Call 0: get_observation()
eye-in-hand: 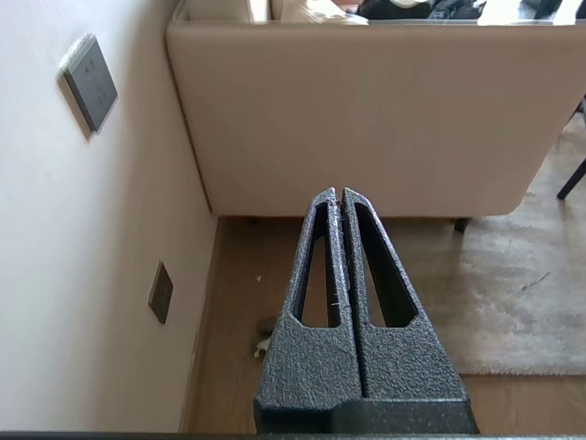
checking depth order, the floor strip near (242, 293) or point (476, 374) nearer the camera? point (476, 374)
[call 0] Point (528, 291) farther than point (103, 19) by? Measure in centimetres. 60
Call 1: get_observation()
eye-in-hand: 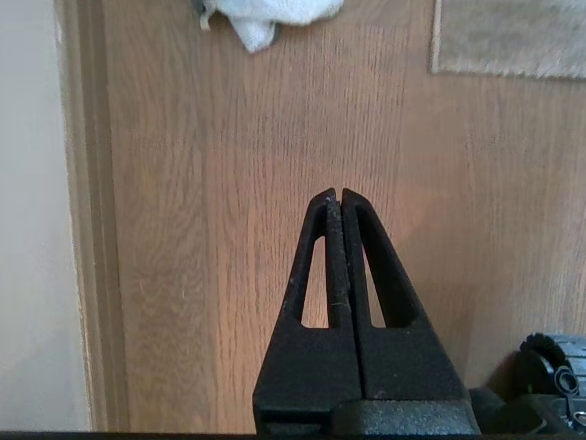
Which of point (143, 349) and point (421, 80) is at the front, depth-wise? point (421, 80)
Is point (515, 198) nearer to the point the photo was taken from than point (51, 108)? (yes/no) No
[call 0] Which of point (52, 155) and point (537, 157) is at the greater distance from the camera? point (537, 157)
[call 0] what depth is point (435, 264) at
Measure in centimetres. 119
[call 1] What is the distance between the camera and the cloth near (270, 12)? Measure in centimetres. 45
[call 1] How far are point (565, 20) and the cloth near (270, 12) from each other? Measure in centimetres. 35
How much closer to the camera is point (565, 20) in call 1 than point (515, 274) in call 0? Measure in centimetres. 68
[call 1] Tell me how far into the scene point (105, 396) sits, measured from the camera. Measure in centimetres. 54
